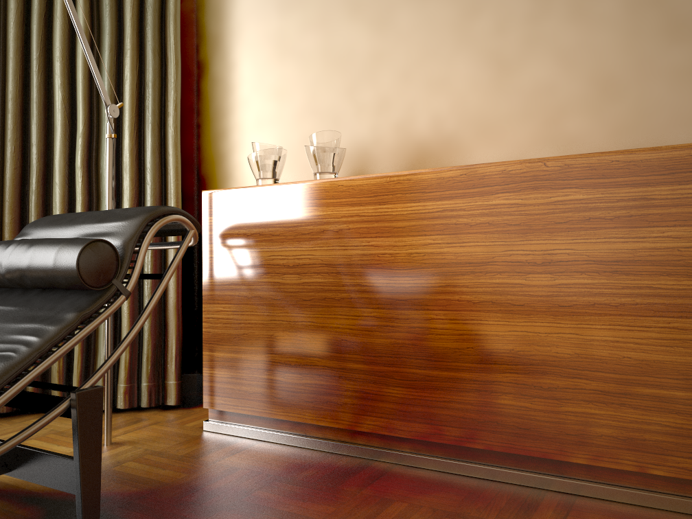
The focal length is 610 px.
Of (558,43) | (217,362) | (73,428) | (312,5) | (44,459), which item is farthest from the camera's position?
(312,5)

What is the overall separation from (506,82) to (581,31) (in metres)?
0.30

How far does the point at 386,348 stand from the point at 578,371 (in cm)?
56

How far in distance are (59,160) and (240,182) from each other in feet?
2.55

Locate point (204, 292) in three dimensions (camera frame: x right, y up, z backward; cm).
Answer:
(-53, -12, -230)

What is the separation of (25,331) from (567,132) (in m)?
1.73

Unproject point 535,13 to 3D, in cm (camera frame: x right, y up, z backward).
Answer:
(67, 87, -208)

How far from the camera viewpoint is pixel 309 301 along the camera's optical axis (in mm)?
2060

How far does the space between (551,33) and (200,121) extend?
65.4 inches

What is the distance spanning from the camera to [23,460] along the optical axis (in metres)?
1.61

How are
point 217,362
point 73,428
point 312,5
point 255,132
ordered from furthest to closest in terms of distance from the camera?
1. point 255,132
2. point 312,5
3. point 217,362
4. point 73,428

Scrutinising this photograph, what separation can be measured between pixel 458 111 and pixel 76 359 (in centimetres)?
187

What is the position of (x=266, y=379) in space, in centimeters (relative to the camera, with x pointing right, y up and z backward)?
(-28, -42, -216)

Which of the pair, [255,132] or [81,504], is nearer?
[81,504]

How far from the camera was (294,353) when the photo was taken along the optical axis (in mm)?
2096

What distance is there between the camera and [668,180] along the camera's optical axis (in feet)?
4.92

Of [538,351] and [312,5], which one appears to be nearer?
[538,351]

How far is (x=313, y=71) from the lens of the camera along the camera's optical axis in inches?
101

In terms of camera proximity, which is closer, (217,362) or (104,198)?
(217,362)

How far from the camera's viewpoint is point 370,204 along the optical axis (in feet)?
6.34

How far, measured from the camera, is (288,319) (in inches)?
82.8

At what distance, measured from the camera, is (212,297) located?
2.28 m

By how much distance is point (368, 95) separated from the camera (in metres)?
2.42
